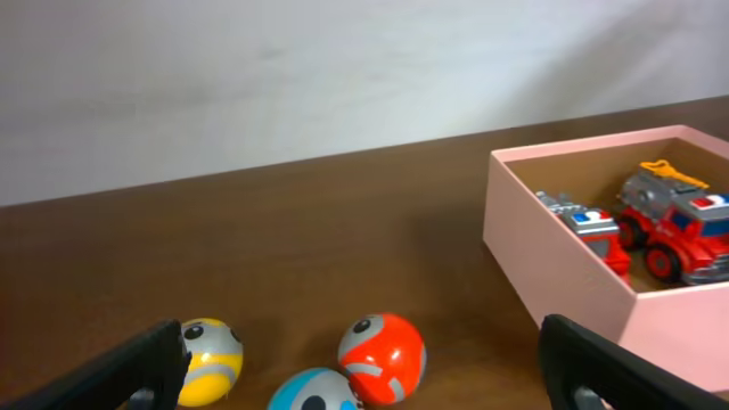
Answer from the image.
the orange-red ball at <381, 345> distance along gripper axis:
0.096 m
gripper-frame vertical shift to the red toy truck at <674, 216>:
0.070 m down
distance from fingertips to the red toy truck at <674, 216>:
0.332 m
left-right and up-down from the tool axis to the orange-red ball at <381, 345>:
0.010 m right; 0.106 m down
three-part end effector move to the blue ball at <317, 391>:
0.026 m left; 0.108 m down; 0.066 m forward
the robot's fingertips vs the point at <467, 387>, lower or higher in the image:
higher
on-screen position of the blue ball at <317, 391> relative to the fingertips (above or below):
below
